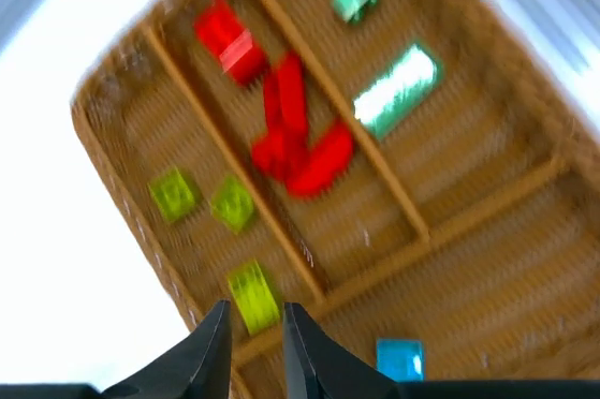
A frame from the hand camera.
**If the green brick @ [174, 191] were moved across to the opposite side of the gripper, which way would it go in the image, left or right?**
Right.

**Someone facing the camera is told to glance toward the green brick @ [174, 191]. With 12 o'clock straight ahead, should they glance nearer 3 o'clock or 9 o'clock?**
3 o'clock.

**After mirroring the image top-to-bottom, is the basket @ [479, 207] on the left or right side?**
Right.

